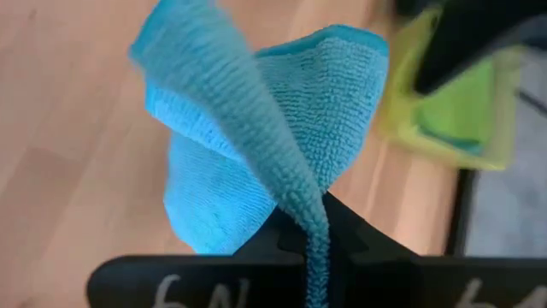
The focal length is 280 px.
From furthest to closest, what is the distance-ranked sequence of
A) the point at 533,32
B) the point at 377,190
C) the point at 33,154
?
the point at 377,190 > the point at 33,154 > the point at 533,32

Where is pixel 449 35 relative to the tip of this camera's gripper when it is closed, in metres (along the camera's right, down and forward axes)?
(0.082, -0.080, 0.035)

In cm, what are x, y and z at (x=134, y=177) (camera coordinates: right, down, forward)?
(-13.4, 2.4, 26.8)

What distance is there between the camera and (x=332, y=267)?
0.065 meters

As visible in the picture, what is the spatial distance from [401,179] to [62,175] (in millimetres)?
407

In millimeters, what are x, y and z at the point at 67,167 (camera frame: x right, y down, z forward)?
(-184, 13, 247)

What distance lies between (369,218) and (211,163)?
30.1cm

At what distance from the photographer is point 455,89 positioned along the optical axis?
406 mm

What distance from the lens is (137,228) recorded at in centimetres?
26.5

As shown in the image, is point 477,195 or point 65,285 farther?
point 477,195

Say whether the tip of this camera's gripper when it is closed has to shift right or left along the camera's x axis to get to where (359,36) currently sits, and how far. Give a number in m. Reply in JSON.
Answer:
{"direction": "right", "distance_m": 0.023}

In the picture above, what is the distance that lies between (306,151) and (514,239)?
56.7 centimetres

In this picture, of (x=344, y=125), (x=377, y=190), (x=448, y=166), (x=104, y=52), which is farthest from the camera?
(x=448, y=166)

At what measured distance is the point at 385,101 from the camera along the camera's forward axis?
0.390 m

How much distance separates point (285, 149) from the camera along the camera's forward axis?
0.086 metres

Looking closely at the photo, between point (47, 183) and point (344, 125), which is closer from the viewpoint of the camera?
point (344, 125)

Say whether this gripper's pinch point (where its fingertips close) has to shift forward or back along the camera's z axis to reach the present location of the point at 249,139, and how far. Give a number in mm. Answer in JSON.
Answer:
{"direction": "back", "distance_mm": 23}

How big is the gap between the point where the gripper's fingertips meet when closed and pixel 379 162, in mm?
313

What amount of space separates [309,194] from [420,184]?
1.305 ft

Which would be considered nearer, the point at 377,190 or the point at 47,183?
the point at 47,183

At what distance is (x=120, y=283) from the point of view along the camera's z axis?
0.034 metres

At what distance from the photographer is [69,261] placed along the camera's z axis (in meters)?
0.242

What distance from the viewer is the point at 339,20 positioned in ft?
1.253

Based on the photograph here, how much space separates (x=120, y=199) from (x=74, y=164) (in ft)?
0.164

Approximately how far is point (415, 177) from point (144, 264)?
0.445m

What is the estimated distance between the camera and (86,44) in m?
0.260

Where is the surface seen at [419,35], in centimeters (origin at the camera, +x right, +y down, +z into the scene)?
(21.1, -16.9, 39.6)
